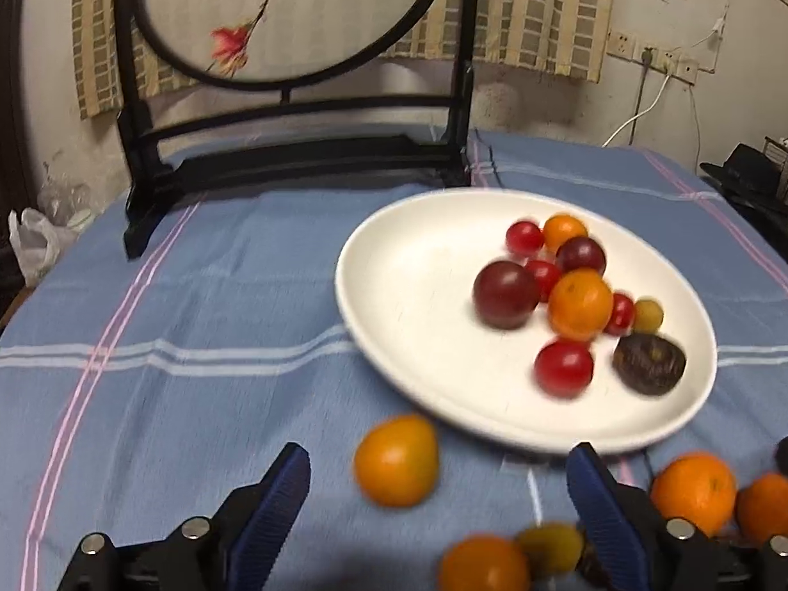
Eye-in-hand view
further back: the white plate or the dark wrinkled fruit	the white plate
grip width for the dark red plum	4 cm
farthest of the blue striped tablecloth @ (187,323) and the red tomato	the blue striped tablecloth
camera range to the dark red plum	22 cm
